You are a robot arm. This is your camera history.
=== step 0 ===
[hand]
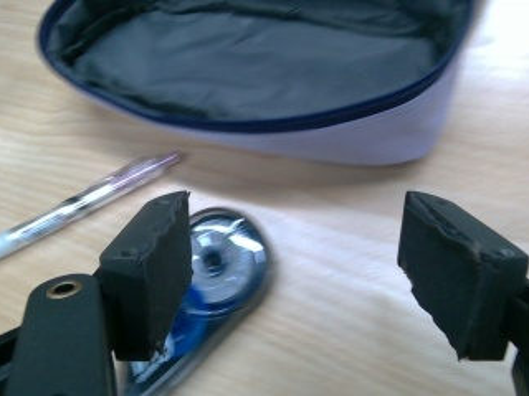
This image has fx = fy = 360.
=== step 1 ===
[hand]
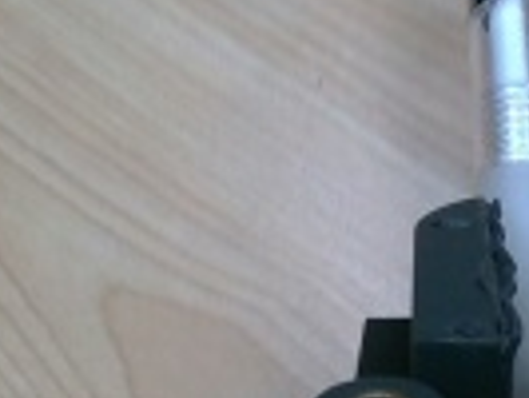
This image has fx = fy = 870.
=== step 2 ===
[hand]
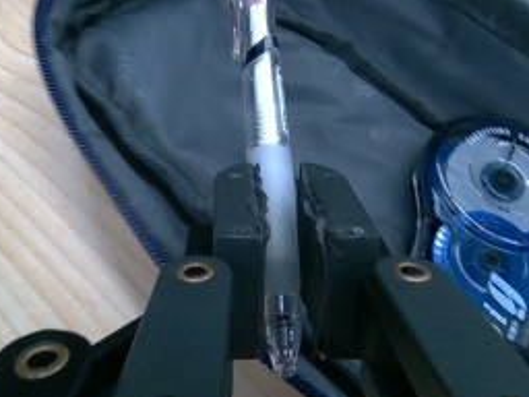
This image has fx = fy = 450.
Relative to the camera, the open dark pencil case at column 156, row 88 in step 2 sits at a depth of 15.4 cm.
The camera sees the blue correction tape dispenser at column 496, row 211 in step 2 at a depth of 13.8 cm.
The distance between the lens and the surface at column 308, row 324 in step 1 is 14.4 cm.
